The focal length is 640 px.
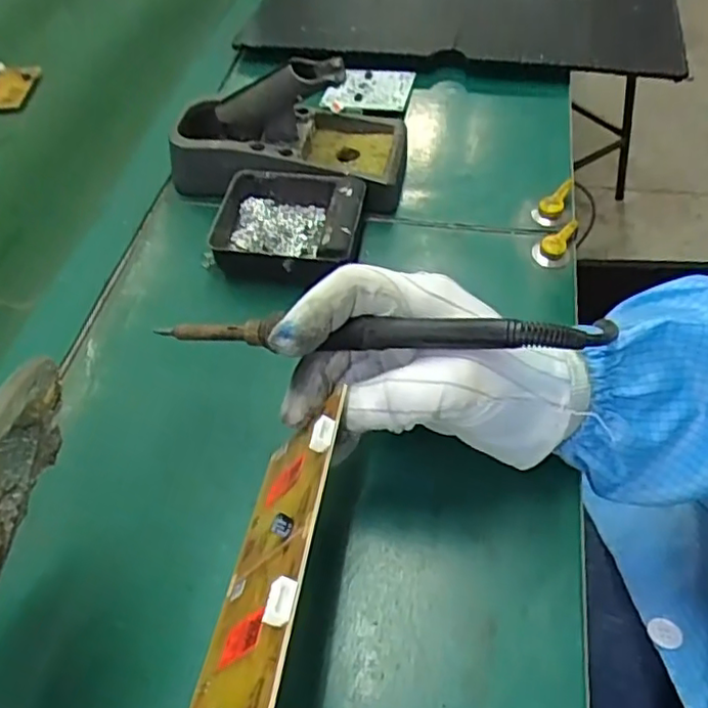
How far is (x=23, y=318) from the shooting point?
427 mm

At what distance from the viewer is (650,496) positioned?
332mm

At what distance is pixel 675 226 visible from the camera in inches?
55.22

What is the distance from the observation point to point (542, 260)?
0.427 m

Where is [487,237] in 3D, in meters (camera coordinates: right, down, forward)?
(0.092, -0.080, 0.442)

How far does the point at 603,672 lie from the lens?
432mm

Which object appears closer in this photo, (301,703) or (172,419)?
(301,703)

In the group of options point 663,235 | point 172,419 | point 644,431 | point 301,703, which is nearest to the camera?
point 301,703

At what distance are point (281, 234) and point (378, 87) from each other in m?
0.207

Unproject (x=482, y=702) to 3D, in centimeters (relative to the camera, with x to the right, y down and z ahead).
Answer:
(5.5, 14.8, 27.2)

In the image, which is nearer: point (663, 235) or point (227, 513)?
point (227, 513)

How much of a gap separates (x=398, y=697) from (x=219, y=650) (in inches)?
3.46

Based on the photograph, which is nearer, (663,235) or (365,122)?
(365,122)

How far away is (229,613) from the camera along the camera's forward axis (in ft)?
0.809

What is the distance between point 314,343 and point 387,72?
385 millimetres

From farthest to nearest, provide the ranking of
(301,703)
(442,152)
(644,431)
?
(442,152) > (644,431) > (301,703)

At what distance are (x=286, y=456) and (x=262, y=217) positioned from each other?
21.1cm

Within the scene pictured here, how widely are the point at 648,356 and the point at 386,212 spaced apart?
0.712 feet

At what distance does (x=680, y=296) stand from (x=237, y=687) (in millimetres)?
290

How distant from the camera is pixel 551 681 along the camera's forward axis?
0.275 m

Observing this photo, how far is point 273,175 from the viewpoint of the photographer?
452 mm

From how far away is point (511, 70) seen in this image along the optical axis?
1.793ft

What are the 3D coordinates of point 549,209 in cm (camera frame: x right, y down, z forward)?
(13.4, -9.9, 43.7)
